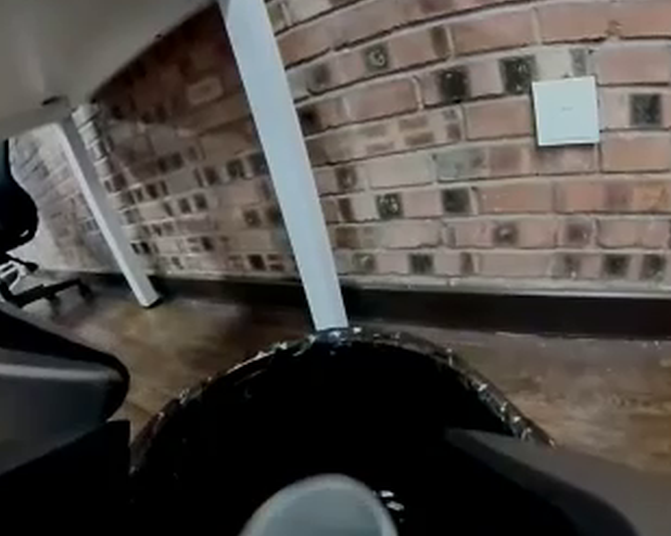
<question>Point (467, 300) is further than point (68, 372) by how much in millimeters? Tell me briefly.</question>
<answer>Looks like 475 mm.</answer>
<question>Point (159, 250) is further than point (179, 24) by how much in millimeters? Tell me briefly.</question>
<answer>Looks like 403 mm.</answer>
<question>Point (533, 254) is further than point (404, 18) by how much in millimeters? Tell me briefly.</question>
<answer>Looks like 91 mm.</answer>
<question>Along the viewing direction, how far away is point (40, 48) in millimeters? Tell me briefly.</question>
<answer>Maybe 329 mm.</answer>
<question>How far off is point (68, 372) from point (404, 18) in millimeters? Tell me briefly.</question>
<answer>Straight line: 523 mm.</answer>
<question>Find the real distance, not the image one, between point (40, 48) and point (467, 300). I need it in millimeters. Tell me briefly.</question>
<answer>817 mm</answer>
